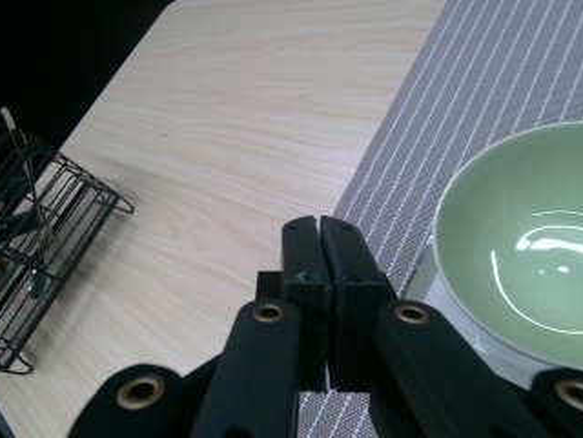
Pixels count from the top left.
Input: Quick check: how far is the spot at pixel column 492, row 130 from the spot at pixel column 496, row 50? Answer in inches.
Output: ~3.2 inches
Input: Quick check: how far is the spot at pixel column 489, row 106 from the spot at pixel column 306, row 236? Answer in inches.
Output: ~10.5 inches
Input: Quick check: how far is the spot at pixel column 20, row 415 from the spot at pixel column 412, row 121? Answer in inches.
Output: ~17.9 inches
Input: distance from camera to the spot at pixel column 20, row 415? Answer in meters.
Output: It's about 0.373 meters away.
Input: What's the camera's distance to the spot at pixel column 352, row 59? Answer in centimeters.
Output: I'd say 40.2 centimeters.
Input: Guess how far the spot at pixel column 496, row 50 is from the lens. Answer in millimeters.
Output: 329 millimeters.
